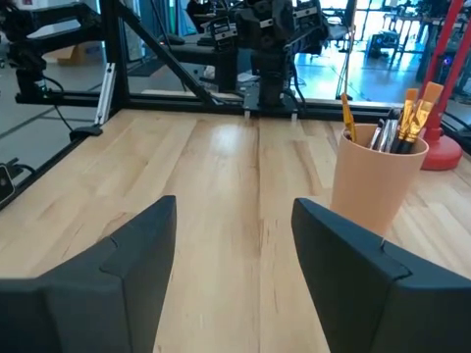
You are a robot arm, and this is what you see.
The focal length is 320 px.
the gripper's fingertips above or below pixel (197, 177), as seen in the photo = below
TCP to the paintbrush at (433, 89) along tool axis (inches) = 8.4
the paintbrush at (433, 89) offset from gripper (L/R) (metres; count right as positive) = 0.200
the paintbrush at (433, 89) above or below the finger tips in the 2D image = above
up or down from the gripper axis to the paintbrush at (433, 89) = up
